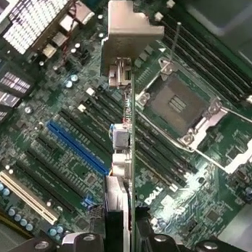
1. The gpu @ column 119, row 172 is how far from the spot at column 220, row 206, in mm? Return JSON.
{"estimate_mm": 241}
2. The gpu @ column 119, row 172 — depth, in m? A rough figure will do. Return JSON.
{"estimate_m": 0.15}
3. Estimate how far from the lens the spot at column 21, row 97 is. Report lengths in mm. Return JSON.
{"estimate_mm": 321}
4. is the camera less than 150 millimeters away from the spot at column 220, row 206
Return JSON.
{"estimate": false}
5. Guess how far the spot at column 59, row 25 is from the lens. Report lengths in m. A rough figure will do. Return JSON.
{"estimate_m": 0.31}
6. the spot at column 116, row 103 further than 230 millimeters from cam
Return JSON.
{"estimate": true}
